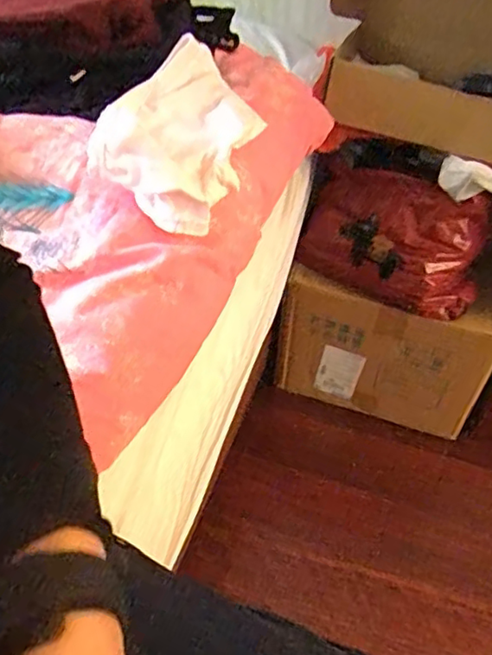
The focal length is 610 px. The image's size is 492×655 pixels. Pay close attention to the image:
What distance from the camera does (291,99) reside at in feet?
2.552

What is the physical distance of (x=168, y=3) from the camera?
26.84 inches

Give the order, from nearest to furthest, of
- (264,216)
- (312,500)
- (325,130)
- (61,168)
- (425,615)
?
(61,168) → (264,216) → (325,130) → (425,615) → (312,500)

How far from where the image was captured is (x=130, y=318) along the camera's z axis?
54.1 centimetres

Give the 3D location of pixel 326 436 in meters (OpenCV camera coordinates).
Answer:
(0.152, 0.206, 1.141)

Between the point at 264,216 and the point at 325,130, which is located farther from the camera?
the point at 325,130

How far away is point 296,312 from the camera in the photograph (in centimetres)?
110.8

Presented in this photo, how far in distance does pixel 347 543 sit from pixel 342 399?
0.963 ft

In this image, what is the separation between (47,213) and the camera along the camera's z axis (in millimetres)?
599

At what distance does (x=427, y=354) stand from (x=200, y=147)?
59.8cm

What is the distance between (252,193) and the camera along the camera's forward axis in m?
0.650

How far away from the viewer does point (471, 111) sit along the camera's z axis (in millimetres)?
787

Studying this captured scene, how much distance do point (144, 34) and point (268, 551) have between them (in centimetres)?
78.5

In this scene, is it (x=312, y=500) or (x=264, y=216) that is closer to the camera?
(x=264, y=216)

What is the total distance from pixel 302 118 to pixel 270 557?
68.9cm

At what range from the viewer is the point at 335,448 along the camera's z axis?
112.8cm

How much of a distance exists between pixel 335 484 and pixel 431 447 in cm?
20.8

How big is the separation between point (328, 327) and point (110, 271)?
1.953ft

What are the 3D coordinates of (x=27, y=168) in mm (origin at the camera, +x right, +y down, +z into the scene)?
(-210, -152, 601)

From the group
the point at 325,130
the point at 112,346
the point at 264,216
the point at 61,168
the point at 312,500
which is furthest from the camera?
the point at 312,500

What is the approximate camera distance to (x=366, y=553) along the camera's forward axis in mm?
1010

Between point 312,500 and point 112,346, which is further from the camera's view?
point 312,500

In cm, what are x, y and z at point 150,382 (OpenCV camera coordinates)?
(-8.3, 4.8, 52.9)
